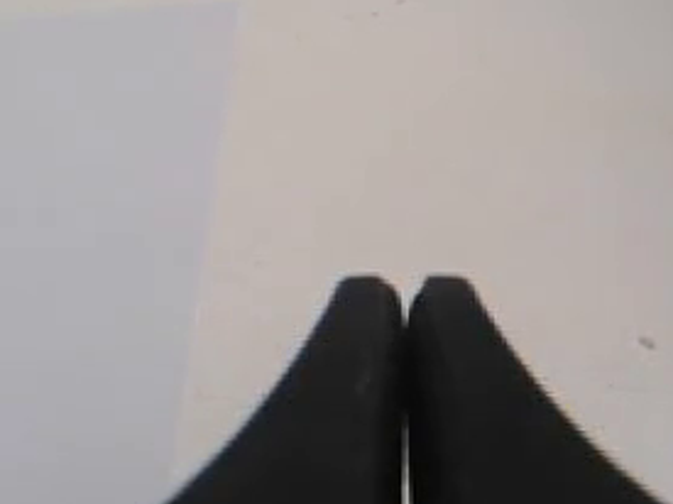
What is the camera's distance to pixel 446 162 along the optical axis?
16.37 inches

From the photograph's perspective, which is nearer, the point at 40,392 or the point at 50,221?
the point at 40,392

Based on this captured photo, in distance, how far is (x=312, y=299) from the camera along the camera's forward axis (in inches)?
14.78

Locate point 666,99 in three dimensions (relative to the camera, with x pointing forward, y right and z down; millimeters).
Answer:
(429, 119, -55)

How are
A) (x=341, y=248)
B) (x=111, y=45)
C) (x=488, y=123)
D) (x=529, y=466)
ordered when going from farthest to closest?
(x=111, y=45) > (x=488, y=123) > (x=341, y=248) > (x=529, y=466)

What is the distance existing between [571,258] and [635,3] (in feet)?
0.497

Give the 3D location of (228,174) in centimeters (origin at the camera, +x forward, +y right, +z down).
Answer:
(42.4, -3.8, -2.7)

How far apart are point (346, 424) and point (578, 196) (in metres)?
0.319

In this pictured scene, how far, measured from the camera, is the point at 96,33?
502 millimetres

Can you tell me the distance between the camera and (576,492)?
0.079m

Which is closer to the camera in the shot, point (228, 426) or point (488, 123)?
point (228, 426)

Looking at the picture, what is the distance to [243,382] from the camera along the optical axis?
35.5cm

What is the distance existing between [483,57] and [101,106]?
0.486 feet

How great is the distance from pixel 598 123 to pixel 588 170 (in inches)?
1.00

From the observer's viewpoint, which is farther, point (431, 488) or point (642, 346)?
point (642, 346)

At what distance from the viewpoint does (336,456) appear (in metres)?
0.084

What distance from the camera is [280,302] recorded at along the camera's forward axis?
14.81 inches

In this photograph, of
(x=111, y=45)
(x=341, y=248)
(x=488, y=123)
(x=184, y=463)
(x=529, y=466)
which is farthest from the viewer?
(x=111, y=45)

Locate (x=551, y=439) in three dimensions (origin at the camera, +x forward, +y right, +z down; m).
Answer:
(0.086, 0.015, 0.013)

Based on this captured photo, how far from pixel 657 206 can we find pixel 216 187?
5.87 inches

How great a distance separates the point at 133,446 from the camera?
1.126 feet

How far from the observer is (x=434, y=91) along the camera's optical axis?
17.60 inches
